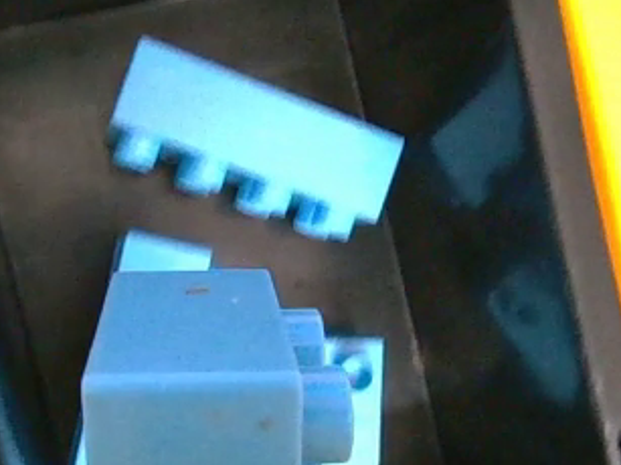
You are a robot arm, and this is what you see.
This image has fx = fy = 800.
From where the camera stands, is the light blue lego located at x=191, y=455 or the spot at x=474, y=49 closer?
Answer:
light blue lego located at x=191, y=455
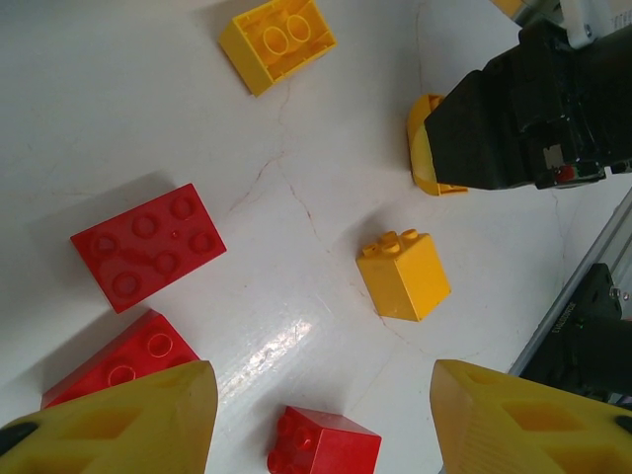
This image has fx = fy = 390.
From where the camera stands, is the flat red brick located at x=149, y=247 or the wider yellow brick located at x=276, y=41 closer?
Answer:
flat red brick
